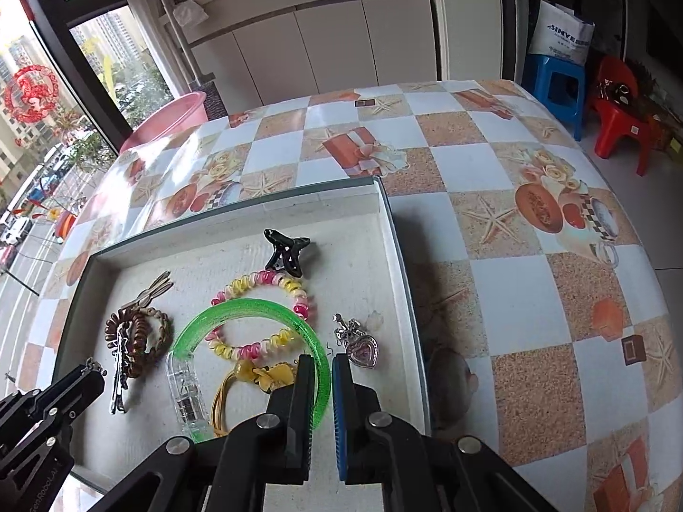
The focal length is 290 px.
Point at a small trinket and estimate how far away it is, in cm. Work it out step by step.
Pixel: (284, 259)
Opposite edges: (279, 270), (287, 236)
Size in the image = sqrt((287 - 279)^2 + (270 - 236)^2) = 35 px
Actual size: about 2.3 cm
Distance from the camera = focal length * actual size / size in the image = 290 * 2.3 / 35 = 19.1 cm
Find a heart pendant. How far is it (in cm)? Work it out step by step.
Pixel: (364, 351)
Opposite edges: (358, 366), (366, 334)
Size in the image = sqrt((366 - 358)^2 + (366 - 334)^2) = 33 px
Actual size: about 1.8 cm
Distance from the camera = focal length * actual size / size in the image = 290 * 1.8 / 33 = 15.8 cm
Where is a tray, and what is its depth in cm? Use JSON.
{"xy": [353, 267], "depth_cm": 19.0}
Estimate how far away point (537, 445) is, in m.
0.110
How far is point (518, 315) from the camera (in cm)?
14.9
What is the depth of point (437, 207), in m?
0.202
